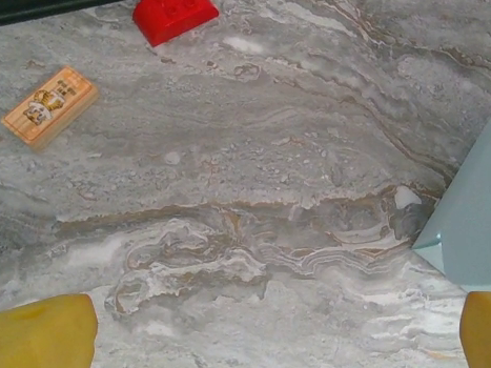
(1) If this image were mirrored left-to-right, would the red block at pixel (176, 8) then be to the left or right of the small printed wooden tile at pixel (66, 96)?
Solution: left
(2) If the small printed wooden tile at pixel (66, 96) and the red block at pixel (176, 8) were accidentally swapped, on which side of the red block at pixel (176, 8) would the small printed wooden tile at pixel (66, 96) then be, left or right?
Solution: right
